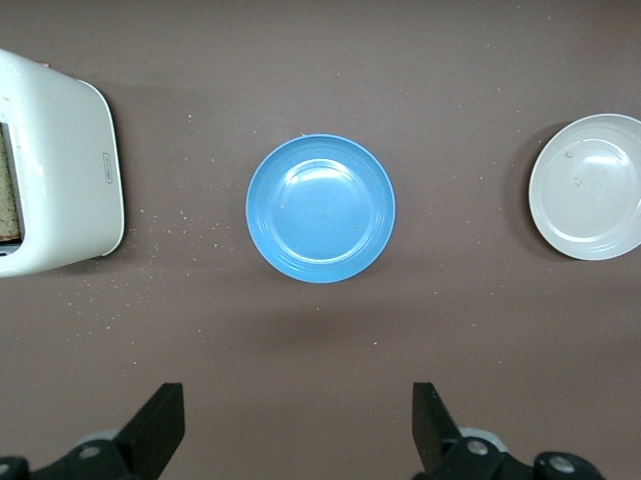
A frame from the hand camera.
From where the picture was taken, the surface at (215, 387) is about 58 cm away.
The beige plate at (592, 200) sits 55 cm from the camera.
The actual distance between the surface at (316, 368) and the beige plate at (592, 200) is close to 46 cm.
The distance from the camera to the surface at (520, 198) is 55 cm.
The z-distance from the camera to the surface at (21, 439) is 58 cm.
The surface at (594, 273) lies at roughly 57 cm from the camera.
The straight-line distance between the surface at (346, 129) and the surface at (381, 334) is 30 cm.
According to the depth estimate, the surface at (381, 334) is 57 cm from the camera.
